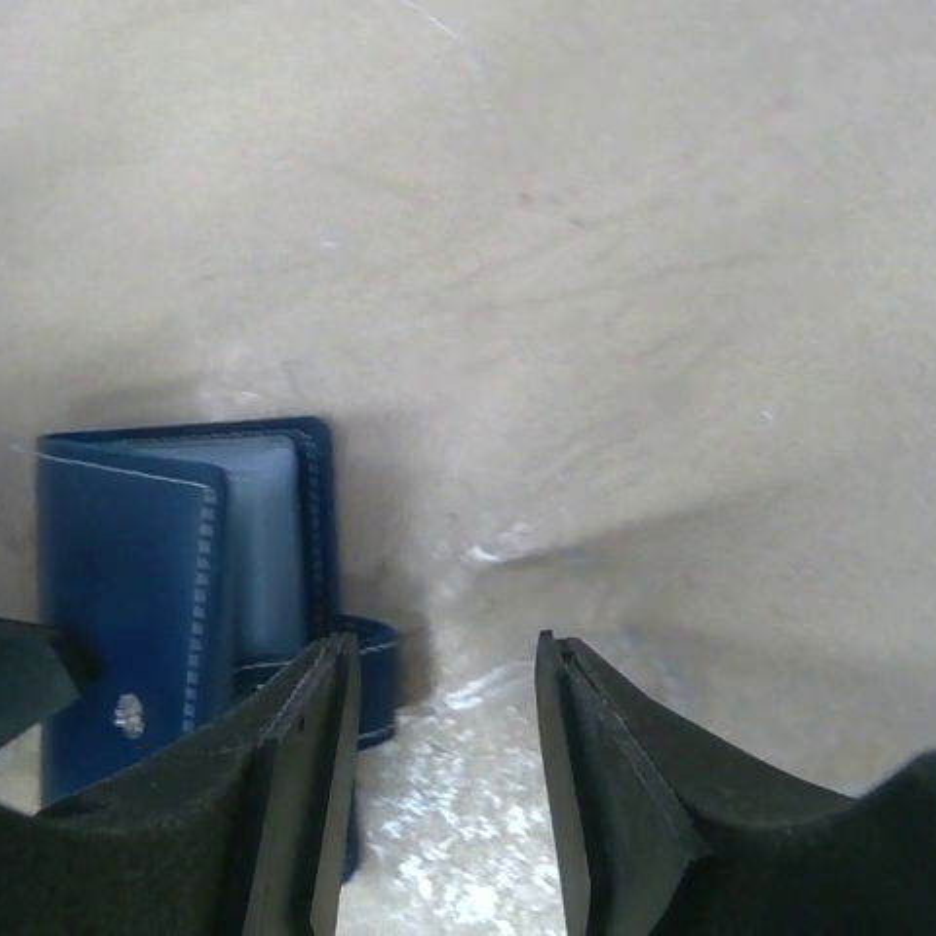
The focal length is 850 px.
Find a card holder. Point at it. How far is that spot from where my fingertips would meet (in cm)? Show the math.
Where the fingertips would meet: pixel (445, 686), depth ≈ 14.6 cm
Card holder: pixel (188, 570), depth ≈ 15.5 cm
Ahead = object depth − fingertip depth = 15.5 − 14.6 = 0.9 cm
Right of the fingertips ≈ -4.8 cm
Down from the fingertips ≈ -1.9 cm
Total distance = √(ahead² + right² + down²) = √(0.9² + (-4.8)² + (-1.9)²) = 5.2 cm
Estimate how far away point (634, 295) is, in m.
0.160
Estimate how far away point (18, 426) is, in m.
0.222
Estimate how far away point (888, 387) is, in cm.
14.4
